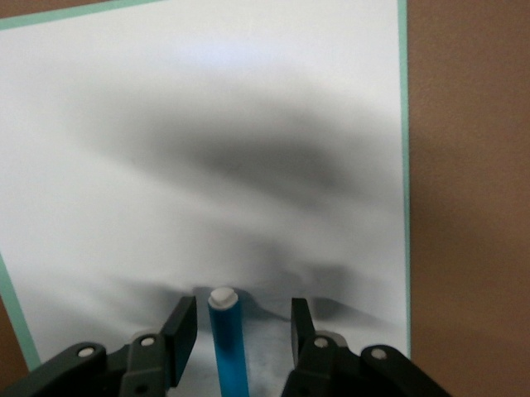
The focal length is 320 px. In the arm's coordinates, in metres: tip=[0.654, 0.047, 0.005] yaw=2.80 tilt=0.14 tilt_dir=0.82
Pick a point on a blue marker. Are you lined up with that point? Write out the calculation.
Blue marker: at (228, 346)
Where the gripper would land: (246, 311)
Error right in the image ≈ -0.010 m
Error up in the image ≈ -0.015 m
Image right, in the arm's axes = (cos(yaw), sin(yaw)) = (cos(2.80), sin(2.80)) = (-0.942, 0.335)
Image up, in the arm's axes = (-sin(yaw), cos(yaw)) = (-0.335, -0.942)
Move = error right × image right + error up × image up = -0.010 × (-0.942, 0.335) + (-0.015) × (-0.335, -0.942) = (0.014, 0.011) m
Target = tip + move = (0.654, 0.047) + (0.014, 0.011) = (0.668, 0.058) m
Length of the move = √(0.014² + 0.011²) = 0.018 m
Lined up (within 0.02 m)? 0.018 < 0.02, so yes
